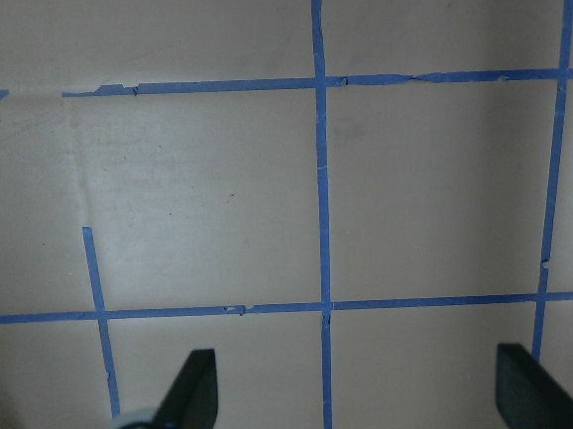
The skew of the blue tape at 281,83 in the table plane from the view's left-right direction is 3°.
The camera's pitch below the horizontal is 72°.
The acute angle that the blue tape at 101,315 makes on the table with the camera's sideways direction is 88°.
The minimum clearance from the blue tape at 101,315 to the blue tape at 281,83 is 13.4 cm.
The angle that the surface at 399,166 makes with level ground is 0°.
